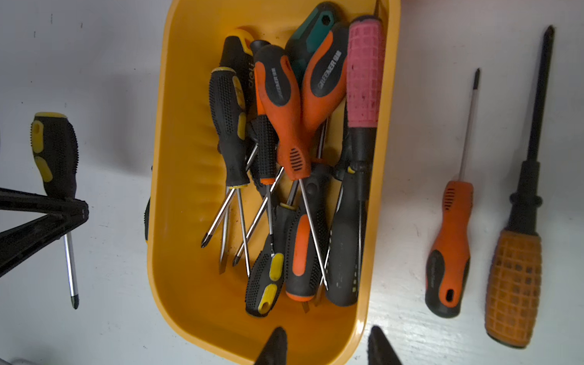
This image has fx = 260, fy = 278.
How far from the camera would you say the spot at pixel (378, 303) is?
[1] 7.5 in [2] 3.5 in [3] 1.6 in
1
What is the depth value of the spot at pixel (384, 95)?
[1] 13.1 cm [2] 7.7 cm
1
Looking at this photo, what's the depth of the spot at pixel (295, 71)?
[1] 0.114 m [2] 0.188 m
2
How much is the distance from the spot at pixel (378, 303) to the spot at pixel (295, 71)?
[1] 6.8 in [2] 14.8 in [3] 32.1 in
1
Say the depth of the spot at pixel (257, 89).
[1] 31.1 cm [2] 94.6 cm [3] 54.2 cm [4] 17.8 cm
4
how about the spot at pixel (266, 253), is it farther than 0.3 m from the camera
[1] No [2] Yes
1
